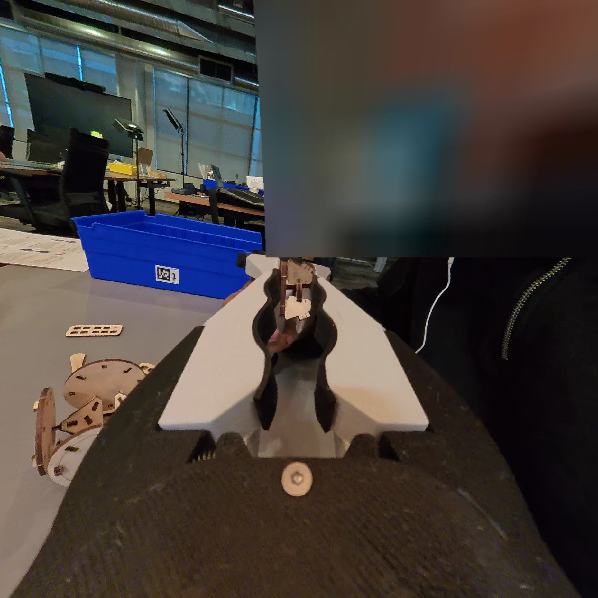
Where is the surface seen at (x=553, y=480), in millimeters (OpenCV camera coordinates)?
(163, 117, 163)

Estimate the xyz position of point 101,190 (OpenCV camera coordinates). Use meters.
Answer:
(-1.568, -0.853, 2.083)

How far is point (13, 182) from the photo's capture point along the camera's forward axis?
1.594 meters

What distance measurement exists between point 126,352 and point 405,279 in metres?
0.383

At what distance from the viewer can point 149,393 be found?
0.071 metres

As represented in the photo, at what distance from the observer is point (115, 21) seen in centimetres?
397.1

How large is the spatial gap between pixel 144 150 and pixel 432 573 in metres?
4.773

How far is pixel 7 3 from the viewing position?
431.1cm

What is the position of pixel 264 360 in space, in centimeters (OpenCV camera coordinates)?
(-1.1, 1.9, 8.1)

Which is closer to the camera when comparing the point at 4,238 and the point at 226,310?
the point at 226,310

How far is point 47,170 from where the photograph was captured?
6.688ft

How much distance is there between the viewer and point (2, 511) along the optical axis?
155mm

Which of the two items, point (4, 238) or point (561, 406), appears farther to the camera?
point (4, 238)

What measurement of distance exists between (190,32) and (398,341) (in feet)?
19.046

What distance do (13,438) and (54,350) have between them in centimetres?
11.7

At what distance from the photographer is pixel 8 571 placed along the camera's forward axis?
0.440 feet

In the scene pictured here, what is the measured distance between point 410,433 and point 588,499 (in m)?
0.185

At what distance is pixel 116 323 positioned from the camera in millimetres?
356

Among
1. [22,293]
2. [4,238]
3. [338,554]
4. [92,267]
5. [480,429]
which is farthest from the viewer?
[4,238]

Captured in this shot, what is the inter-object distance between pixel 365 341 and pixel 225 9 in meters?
5.024

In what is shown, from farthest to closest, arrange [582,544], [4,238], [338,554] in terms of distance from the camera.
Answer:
[4,238], [582,544], [338,554]

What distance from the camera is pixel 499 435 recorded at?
20.4cm

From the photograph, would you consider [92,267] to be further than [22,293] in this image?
Yes
